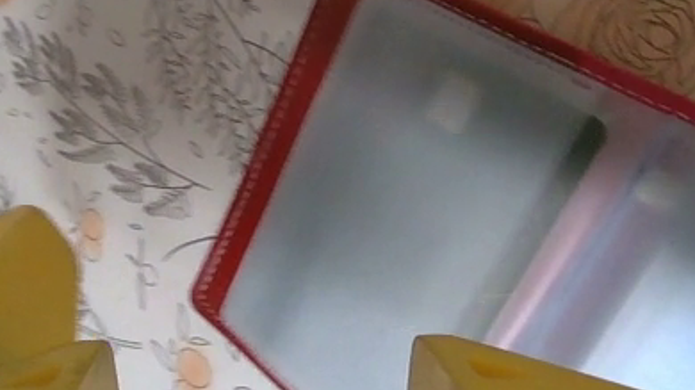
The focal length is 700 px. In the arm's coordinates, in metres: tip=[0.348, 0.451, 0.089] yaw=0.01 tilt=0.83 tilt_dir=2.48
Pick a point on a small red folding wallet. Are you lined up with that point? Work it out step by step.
Small red folding wallet: pixel (460, 175)
Where the gripper would land if it went straight down: (473, 278)
Error right in the picture ~ -0.002 m
Error up in the picture ~ 0.021 m
Picture right, in the arm's axes = (cos(yaw), sin(yaw)) = (cos(0.01), sin(0.01)) = (1.000, 0.010)
Picture up, in the arm's axes = (-sin(yaw), cos(yaw)) = (-0.010, 1.000)
Move = error right * picture right + error up * picture up = -0.002 * (1.000, 0.010) + 0.021 * (-0.010, 1.000) = (-0.002, 0.021) m
Goal = tip + move = (0.348, 0.451) + (-0.002, 0.021) = (0.346, 0.472) m
Distance to move = sqrt((-0.002)**2 + 0.021**2) = 0.021 m
Lined up (within 0.02 m)? 0.021 >= 0.02, so no
